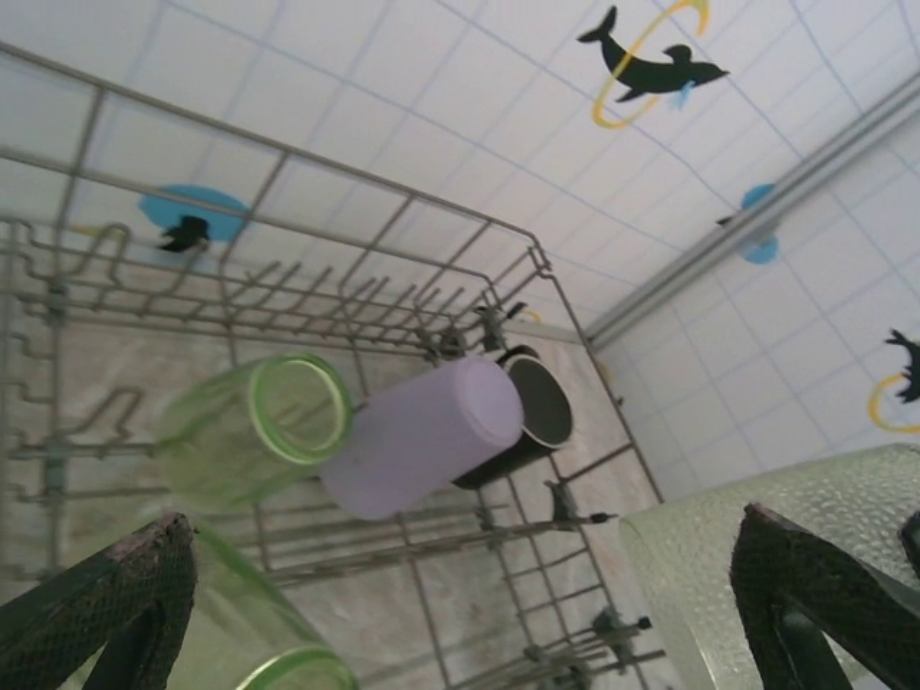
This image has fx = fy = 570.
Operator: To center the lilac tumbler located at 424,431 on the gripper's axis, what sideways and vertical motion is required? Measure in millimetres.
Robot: Left: 22 millimetres and down: 127 millimetres.
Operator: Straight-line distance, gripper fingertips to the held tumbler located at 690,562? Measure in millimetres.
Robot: ~129 millimetres.
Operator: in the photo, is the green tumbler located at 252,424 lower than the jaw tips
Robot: No.
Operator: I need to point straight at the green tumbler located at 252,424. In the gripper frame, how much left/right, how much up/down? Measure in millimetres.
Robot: Left: 105 millimetres and down: 90 millimetres.
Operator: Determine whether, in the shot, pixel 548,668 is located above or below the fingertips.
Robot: Below.
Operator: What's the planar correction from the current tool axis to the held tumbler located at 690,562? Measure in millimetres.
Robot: Right: 78 millimetres and down: 80 millimetres.
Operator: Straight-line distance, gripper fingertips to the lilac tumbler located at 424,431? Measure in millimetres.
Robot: ~243 millimetres.
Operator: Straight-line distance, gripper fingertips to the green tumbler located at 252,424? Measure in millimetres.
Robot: ~212 millimetres.
